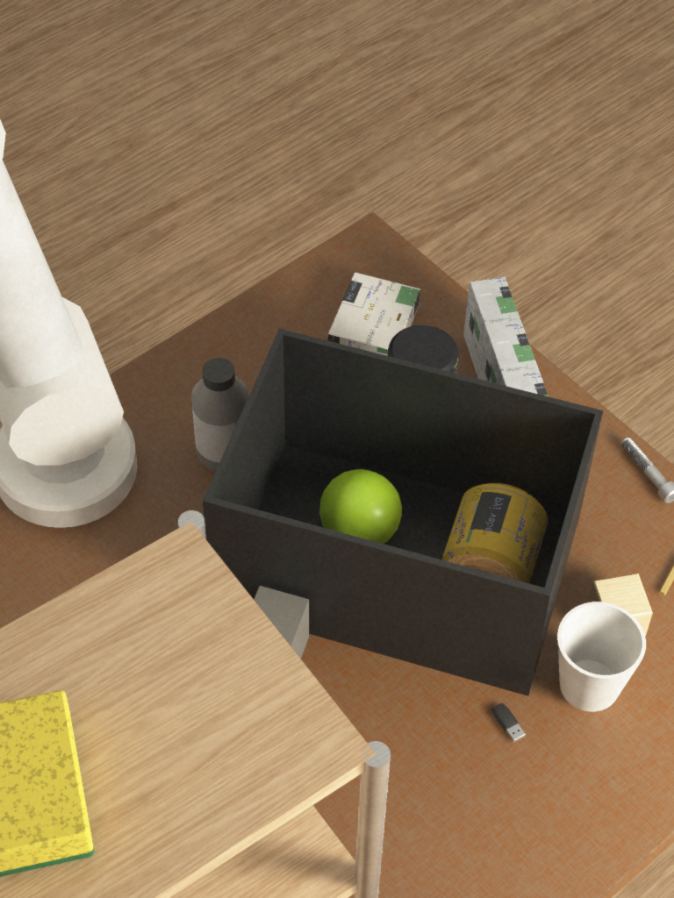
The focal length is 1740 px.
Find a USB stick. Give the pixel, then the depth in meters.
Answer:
(508, 722), 1.525 meters

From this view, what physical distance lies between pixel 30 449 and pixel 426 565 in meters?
0.377

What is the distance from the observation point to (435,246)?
3.037 m

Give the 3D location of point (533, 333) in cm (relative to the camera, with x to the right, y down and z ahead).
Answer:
(32.9, -19.4, 292.2)

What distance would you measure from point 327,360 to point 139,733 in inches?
22.59

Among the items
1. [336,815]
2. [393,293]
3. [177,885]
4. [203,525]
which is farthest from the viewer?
[393,293]

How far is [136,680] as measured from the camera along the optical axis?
110.3cm

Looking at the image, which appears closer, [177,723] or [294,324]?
[177,723]

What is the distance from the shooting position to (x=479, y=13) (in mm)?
3407

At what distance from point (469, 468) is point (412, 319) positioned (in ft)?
0.744

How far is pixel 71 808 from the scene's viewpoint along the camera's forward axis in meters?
1.016

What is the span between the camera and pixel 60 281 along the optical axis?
2.975 metres

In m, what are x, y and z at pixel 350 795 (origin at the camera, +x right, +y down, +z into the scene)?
(0.012, 0.297, 1.489)

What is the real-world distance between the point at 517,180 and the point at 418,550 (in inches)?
64.10

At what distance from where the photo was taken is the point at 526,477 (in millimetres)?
1626

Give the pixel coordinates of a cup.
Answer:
[598, 652]

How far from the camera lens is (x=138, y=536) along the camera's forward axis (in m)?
1.644

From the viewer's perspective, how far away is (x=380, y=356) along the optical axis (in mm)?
1558

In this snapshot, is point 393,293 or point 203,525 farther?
point 393,293
